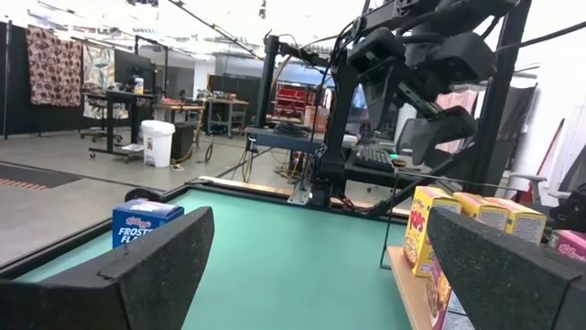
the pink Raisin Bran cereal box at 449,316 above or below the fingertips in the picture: below
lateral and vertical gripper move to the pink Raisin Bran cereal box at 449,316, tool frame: right by 15.3 cm, down by 20.0 cm
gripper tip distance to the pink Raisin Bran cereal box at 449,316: 29.1 cm
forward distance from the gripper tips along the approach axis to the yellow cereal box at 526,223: 26.0 cm
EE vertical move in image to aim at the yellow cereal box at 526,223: down
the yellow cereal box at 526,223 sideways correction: right by 30.8 cm
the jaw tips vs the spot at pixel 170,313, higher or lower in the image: higher
